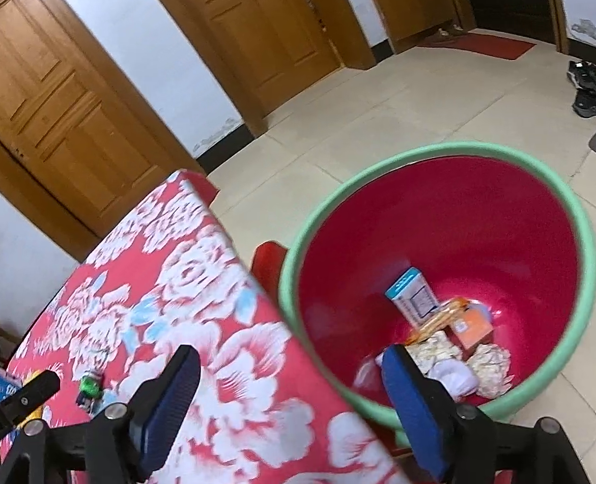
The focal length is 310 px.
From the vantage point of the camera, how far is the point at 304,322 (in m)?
0.244

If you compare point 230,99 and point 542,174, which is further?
point 230,99

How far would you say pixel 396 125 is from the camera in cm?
127.0

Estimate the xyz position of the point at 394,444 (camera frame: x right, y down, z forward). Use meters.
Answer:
(0.064, 0.129, 0.165)

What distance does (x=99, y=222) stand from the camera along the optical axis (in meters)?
1.825

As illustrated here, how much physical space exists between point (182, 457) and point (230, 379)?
65mm

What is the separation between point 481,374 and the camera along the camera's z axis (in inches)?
11.80

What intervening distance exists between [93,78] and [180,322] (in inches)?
70.27

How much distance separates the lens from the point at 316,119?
1.609 metres

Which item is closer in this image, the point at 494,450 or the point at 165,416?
the point at 494,450

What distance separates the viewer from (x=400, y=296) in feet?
1.229

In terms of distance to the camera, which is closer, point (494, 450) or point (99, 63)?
point (494, 450)

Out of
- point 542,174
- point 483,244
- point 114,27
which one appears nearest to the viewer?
point 542,174

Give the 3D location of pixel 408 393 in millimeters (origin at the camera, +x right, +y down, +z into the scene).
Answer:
(35, 47, 86)

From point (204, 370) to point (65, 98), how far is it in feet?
6.371

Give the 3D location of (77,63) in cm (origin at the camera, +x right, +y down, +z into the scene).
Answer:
(-121.1, -104.2, 121.3)

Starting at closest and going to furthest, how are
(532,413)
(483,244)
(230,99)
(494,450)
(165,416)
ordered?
(494,450), (165,416), (483,244), (532,413), (230,99)

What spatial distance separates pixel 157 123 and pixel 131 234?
4.408 ft

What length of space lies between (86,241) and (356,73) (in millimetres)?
2099

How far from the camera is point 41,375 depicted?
152 millimetres

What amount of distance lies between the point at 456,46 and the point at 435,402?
2.319 meters

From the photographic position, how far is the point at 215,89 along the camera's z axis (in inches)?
60.33

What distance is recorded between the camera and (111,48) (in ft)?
3.750
